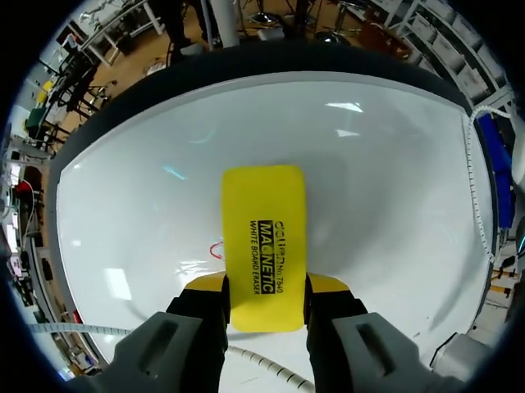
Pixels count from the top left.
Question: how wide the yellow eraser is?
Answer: The width of the yellow eraser is 1.7 in.

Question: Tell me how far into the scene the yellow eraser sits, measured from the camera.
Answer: Looking through the camera, the yellow eraser is about 3.5 in away.

